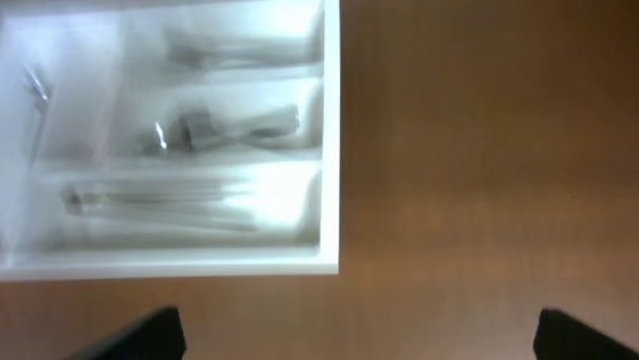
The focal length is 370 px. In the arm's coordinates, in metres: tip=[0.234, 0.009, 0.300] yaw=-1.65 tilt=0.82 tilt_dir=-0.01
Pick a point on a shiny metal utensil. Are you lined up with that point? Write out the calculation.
Shiny metal utensil: at (190, 136)
Spot straight below the gripper: (376, 336)
Gap right in the image ≈ -0.237 m
Gap up in the image ≈ 0.238 m
Image right, in the arm's axes = (cos(yaw), sin(yaw)) = (cos(-1.65), sin(-1.65)) = (-0.079, -0.997)
Image up, in the arm's axes = (-sin(yaw), cos(yaw)) = (0.997, -0.079)
Move = gap right × image right + gap up × image up = -0.237 × (-0.079, -0.997) + 0.238 × (0.997, -0.079) = (0.256, 0.217) m
Target = tip + move = (0.234, 0.009) + (0.256, 0.217) = (0.490, 0.226) m
Distance to move = √(0.256² + 0.217²) = 0.336 m
Lined up (within 0.02 m)? 0.336 ≥ 0.02, so no
